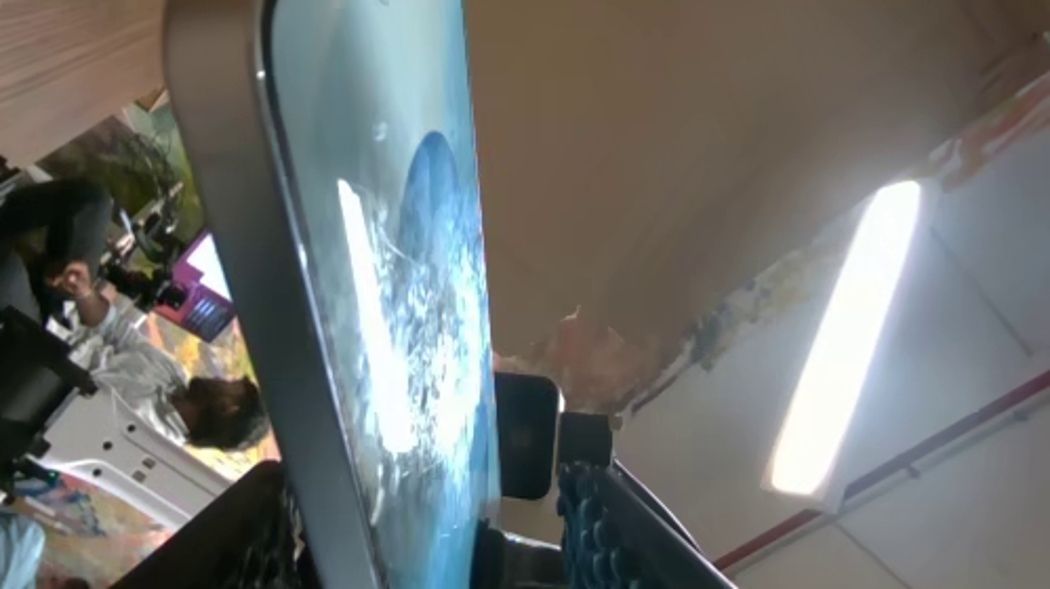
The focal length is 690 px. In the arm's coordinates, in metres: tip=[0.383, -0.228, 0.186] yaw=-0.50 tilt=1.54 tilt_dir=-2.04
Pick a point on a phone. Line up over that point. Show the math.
Phone: at (316, 45)
Where the gripper would land: (405, 476)
Gap right in the image ≈ 0.041 m (measured parallel to the ground, though from here the point appears left of the landing spot)
Gap up in the image ≈ 0.016 m
Image right, in the arm's axes = (cos(yaw), sin(yaw)) = (cos(-0.50), sin(-0.50)) = (0.878, -0.479)
Image up, in the arm's axes = (-sin(yaw), cos(yaw)) = (0.479, 0.878)
Move = gap right · image right + gap up · image up = 0.041 · (0.878, -0.479) + 0.016 · (0.479, 0.878) = (0.044, -0.006) m
Goal = tip + move = (0.383, -0.228) + (0.044, -0.006) = (0.427, -0.234) m
Distance to move = √(0.044² + (-0.006)²) = 0.044 m
Lined up before the move (within 0.02 m)? 0.044 ≥ 0.02, so no
